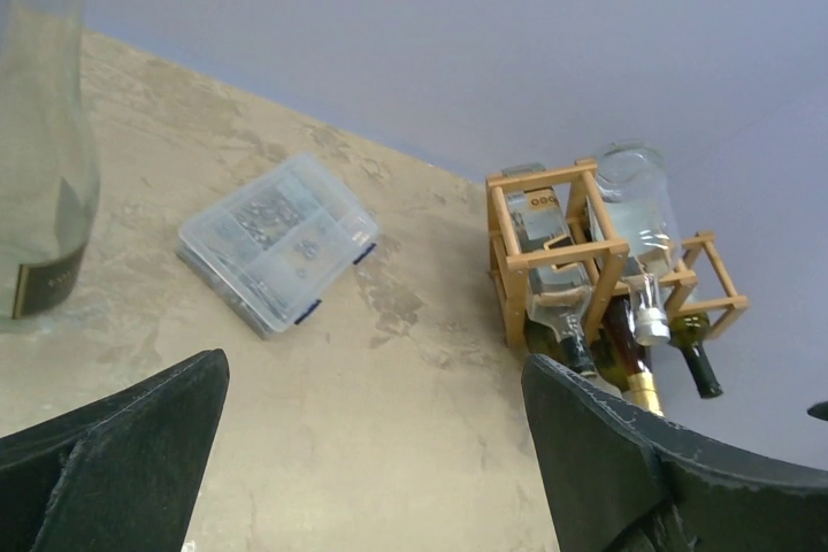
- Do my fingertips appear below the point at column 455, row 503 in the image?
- No.
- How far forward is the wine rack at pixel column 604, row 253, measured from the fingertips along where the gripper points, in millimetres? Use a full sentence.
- The axial distance from the jaws to the wine rack at pixel column 604, row 253 is 284 mm.
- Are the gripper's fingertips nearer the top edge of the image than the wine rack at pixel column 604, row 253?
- No.
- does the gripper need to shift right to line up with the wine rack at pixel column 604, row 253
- Yes.
